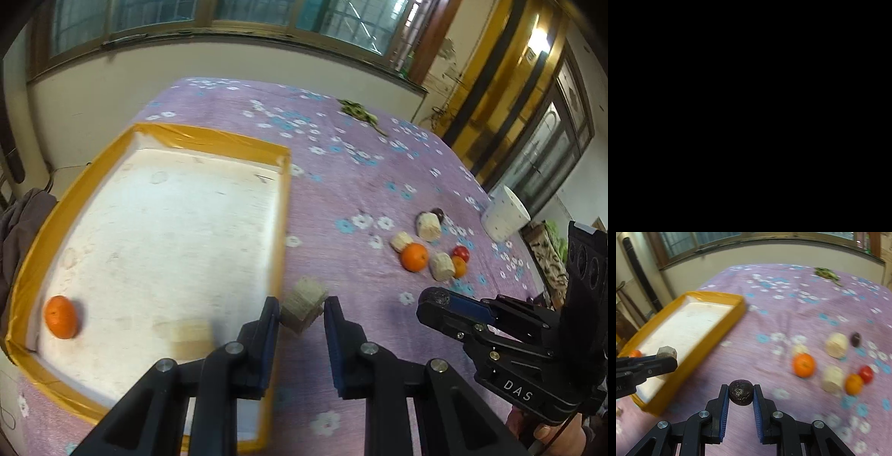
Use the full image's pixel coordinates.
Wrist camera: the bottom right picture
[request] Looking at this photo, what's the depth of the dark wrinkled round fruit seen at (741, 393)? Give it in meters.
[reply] approximately 0.107 meters
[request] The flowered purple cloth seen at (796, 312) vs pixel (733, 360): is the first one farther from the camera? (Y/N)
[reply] Y
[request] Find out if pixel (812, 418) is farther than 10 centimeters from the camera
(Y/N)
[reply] Y
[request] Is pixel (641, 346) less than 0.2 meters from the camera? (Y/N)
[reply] N
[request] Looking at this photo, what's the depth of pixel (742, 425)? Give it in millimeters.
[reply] approximately 154 millimeters
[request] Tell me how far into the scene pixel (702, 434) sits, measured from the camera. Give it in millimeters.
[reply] approximately 59 millimeters
